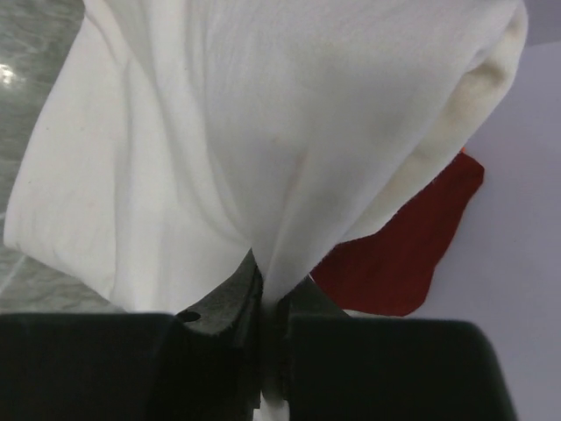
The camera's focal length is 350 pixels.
Input: Find the depth of the point at (117, 80).
Output: The range from the camera to the point at (117, 80) is 21.2 cm.
Input: i need the depth for the point at (327, 300)
Output: From where the picture was taken, the point at (327, 300) is about 8.6 cm away.
Input: How far is the point at (472, 252) beyond the point at (129, 127) as seen from the camera?
Output: The depth of the point at (472, 252) exceeds that of the point at (129, 127) by 19.8 cm.
Input: Give me the depth of the point at (204, 239).
Output: From the viewpoint of this photo, the point at (204, 239) is 18.4 cm away.
